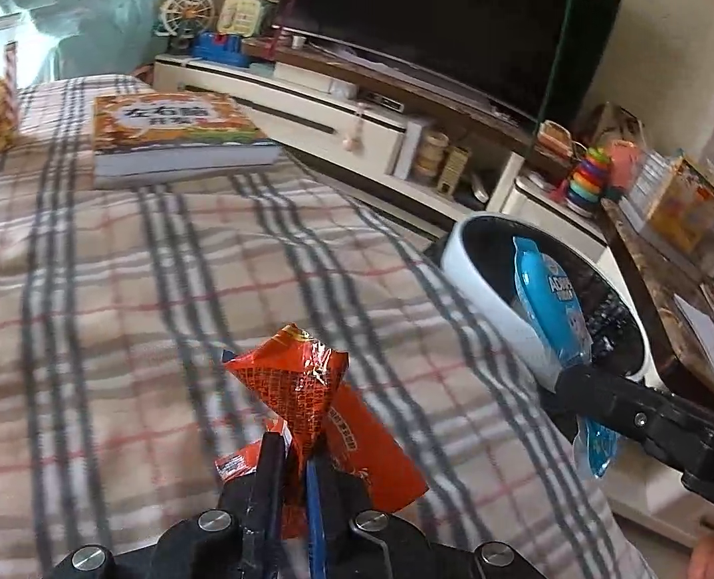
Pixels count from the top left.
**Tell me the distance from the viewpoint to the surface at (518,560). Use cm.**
Depth: 6.2 cm.

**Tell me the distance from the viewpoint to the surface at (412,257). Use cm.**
Depth: 27.7 cm.

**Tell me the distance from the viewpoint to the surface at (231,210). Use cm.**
Depth: 26.9 cm.

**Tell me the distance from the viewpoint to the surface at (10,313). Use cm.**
Depth: 15.7 cm.

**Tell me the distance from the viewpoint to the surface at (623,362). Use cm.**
Depth: 30.8 cm.

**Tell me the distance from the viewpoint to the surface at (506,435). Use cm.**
Depth: 20.2 cm.

